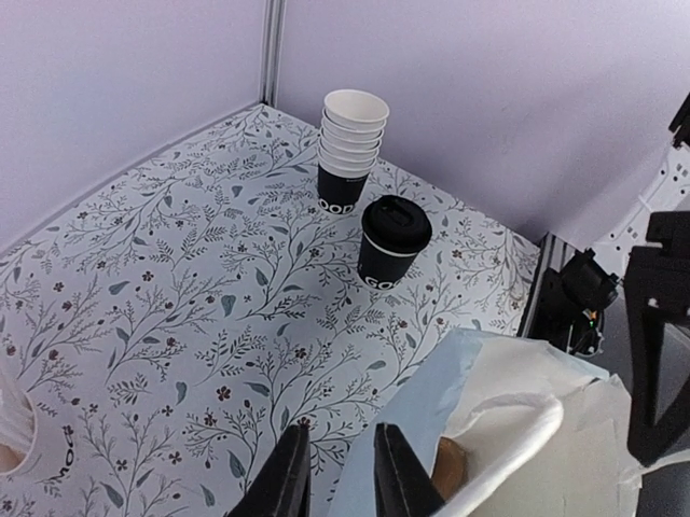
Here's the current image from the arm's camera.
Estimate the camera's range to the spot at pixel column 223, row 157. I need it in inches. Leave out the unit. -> 25.8
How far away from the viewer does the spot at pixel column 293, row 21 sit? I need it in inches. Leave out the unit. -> 27.7
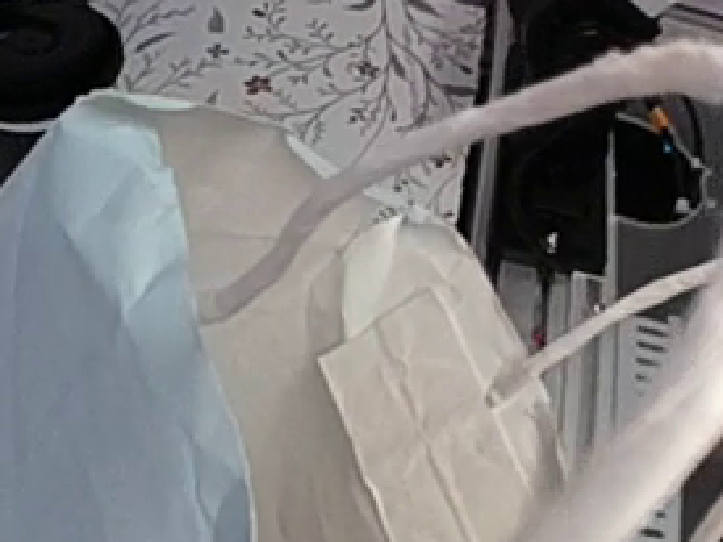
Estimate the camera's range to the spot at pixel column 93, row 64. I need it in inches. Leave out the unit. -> 16.2
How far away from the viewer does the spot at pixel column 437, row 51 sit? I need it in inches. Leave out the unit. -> 24.7
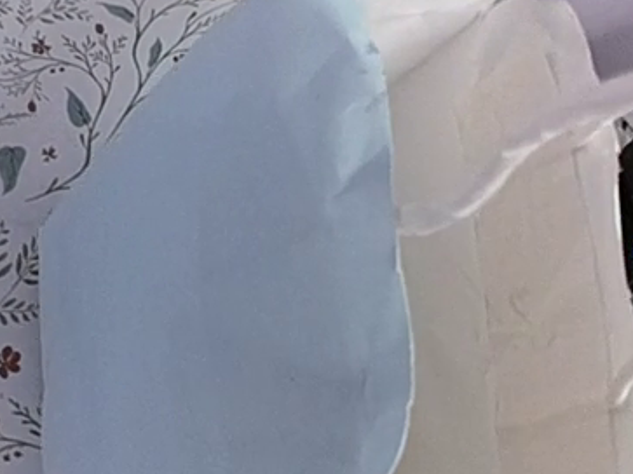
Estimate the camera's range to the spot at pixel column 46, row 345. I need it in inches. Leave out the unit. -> 11.4
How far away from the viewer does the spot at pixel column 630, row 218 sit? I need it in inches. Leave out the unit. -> 18.2
